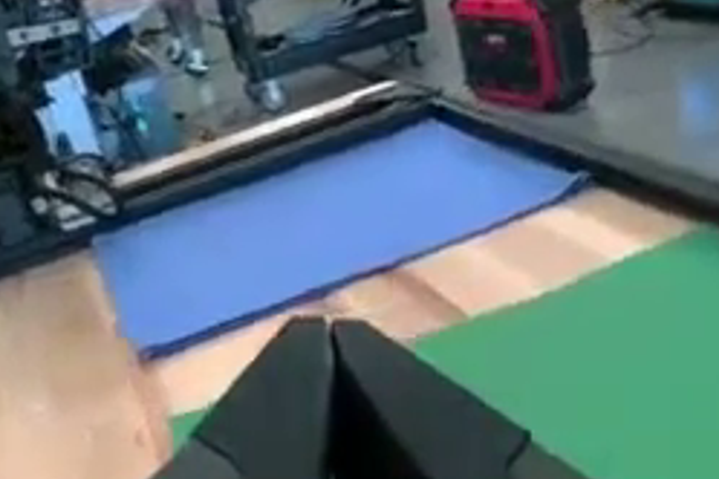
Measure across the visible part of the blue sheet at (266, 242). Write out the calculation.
Physical size: about 30.6 cm
Edge pixels: (113, 302), (509, 150)
Apparent size = sqrt((509 - 113)^2 + (302 - 150)^2) = 424 px
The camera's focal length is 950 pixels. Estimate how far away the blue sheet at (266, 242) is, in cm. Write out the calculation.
Depth = focal length * physical size / apparent size = 950 * 30.6 / 424 = 68.6 cm
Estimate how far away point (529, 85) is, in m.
3.241
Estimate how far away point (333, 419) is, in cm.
8.8
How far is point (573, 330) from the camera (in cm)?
45.0
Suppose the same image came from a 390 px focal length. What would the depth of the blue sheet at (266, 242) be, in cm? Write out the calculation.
Depth = focal length * physical size / apparent size = 390 * 30.6 / 424 = 28.1 cm
